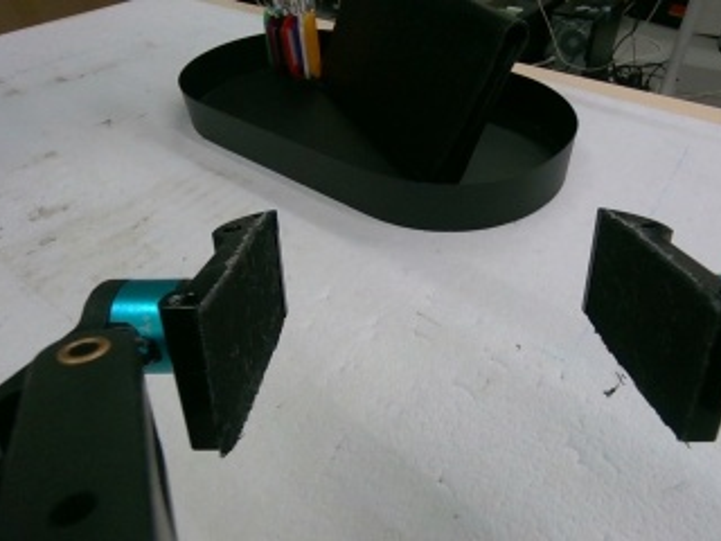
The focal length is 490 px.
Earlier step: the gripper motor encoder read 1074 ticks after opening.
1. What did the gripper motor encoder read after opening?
1074 ticks
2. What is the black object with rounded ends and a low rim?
It is a tray with a few things inside it.
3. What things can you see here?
A black oval tray, a dark folded item, some colourful slim items, two gripper jaws, a white tabletop and some cables in the background.
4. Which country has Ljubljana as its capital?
Slovenia
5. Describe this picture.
An open black gripper is over a scuffed white table, facing a tray that holds a dark flat item and some colourful slim items.
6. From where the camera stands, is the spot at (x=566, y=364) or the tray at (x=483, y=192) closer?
The spot at (x=566, y=364) is the nearer one.
